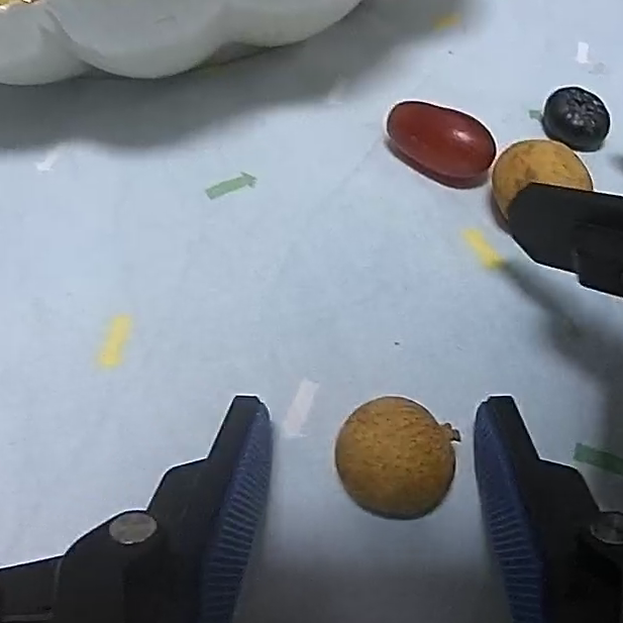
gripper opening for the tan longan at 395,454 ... 2 centimetres
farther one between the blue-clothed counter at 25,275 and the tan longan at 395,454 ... The blue-clothed counter
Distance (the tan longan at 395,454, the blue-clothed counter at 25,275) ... 11 centimetres
